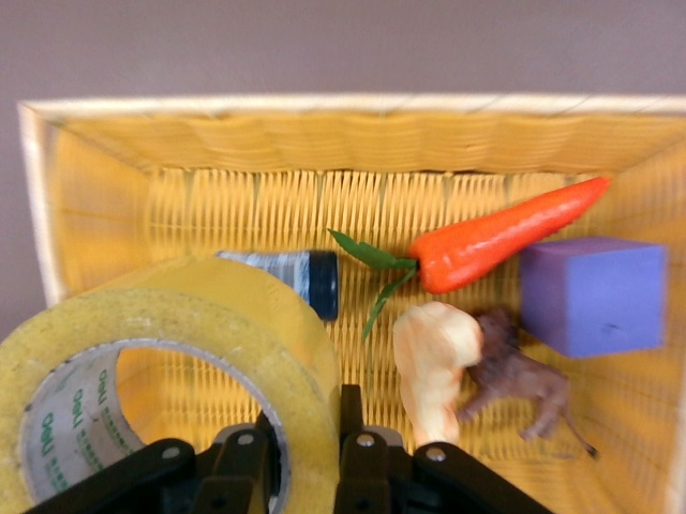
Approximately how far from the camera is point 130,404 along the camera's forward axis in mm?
289

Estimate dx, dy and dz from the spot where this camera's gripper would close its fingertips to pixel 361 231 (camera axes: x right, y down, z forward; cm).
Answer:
(2.2, -7.9, 12.8)

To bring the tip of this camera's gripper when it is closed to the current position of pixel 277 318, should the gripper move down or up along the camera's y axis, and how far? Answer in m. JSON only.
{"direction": "up", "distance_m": 0.042}

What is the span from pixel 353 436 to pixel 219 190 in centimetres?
21.2

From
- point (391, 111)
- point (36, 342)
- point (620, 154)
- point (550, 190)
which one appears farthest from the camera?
point (550, 190)

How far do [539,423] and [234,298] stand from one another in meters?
0.264

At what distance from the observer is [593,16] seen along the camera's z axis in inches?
10.89

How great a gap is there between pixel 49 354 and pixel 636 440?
339mm

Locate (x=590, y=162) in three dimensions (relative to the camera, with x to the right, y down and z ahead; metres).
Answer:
(0.162, -0.064, 0.272)

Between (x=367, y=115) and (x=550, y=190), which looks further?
(x=550, y=190)

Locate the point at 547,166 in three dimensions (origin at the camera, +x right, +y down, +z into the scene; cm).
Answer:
(13.6, -6.2, 27.8)

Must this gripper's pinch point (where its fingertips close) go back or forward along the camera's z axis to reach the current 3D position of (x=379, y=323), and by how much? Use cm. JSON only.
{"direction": "forward", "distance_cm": 14.3}

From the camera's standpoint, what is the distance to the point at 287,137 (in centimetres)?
24.3

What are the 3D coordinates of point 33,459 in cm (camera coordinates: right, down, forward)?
(-9.0, 5.8, 11.9)

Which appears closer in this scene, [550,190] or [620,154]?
[620,154]

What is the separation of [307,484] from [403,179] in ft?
0.703

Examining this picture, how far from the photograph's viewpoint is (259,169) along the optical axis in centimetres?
27.7

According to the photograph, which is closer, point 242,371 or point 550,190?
point 242,371

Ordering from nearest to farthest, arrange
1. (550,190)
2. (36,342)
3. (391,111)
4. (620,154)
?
(36,342) < (391,111) < (620,154) < (550,190)

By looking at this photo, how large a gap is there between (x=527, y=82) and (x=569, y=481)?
0.955 feet

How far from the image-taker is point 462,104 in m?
0.220

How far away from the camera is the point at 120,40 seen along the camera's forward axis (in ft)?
0.899

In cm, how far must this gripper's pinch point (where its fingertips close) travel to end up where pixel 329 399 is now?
4.7

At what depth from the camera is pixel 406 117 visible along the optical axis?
0.744ft

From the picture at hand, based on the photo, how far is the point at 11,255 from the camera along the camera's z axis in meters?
0.296

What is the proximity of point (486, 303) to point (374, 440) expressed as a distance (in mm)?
207

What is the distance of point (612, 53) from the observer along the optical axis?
0.281m
